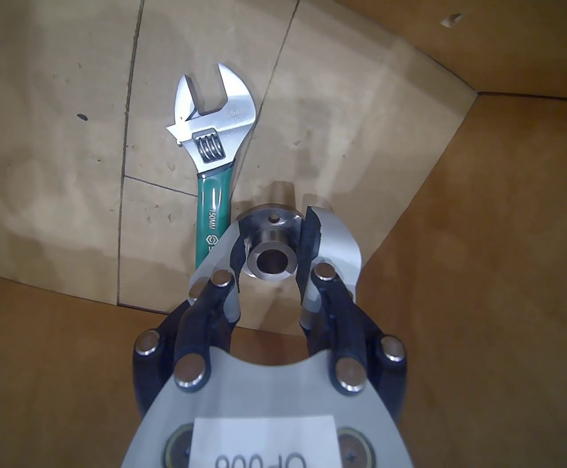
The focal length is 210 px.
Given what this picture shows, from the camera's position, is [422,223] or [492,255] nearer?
[492,255]

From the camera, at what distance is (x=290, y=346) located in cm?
19.5

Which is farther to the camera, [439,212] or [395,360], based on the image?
[439,212]

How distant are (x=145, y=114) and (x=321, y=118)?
0.296 ft

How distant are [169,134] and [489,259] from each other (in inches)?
6.59

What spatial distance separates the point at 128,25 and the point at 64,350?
196mm

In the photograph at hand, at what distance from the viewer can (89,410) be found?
11.7 cm

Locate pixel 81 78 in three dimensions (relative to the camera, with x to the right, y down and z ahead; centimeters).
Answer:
(-9.2, -7.1, 9.4)

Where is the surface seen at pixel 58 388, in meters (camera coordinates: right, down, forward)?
(-0.133, 0.100, 0.118)

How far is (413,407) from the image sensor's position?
0.103 metres

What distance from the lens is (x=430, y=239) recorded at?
4.81 inches

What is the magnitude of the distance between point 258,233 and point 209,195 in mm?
36

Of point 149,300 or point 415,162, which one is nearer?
point 415,162

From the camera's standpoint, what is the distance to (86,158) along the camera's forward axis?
4.47 inches

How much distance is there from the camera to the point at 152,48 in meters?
0.091

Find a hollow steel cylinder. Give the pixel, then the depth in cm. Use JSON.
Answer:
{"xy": [267, 245], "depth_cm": 11.9}

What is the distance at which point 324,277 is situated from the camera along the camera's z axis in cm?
8.6

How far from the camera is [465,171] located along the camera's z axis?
0.111m
